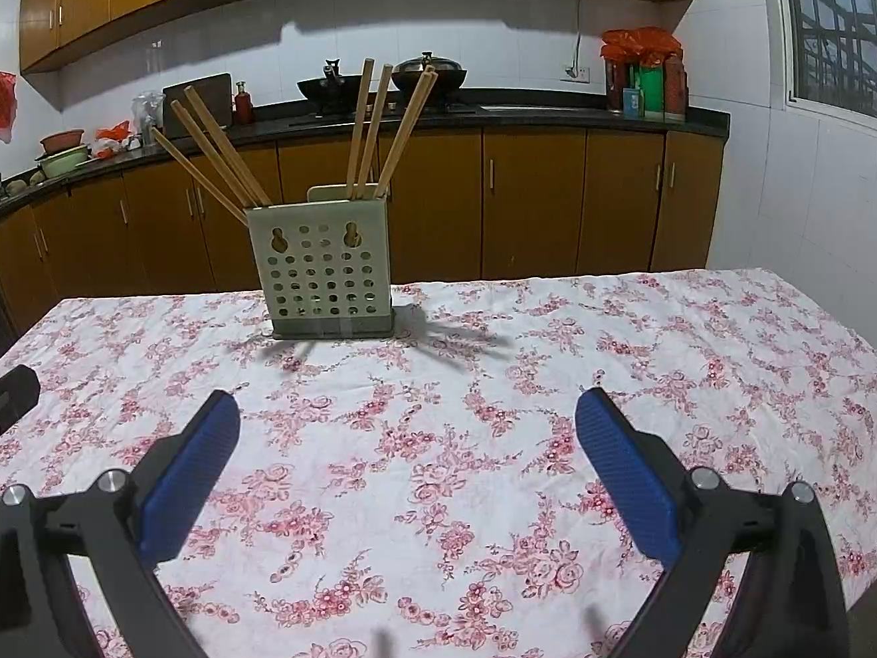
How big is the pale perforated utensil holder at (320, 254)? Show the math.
Actual size ≈ 15.7 cm
Edge pixels: (314, 187), (324, 337)
Apparent size = √((324 − 314)² + (337 − 187)²) = 150 px
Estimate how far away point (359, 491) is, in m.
0.25
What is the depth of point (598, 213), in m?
1.54
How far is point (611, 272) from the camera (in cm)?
166.3
